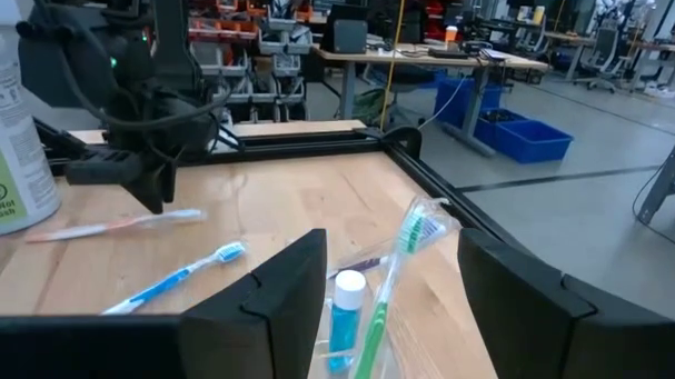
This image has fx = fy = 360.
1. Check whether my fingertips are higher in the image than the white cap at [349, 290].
Yep.
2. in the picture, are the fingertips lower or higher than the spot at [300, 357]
Higher.
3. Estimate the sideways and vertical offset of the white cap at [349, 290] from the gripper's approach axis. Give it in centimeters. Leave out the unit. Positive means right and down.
[-1.6, 10.9]
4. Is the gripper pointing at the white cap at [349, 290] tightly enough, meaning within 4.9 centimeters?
Nope.
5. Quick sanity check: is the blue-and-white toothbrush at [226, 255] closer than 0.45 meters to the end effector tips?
Yep.
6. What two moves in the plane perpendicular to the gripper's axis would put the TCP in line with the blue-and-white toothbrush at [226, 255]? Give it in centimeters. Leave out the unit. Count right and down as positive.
[-15.9, 16.5]
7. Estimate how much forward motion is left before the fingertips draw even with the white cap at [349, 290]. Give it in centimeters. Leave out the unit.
11.8
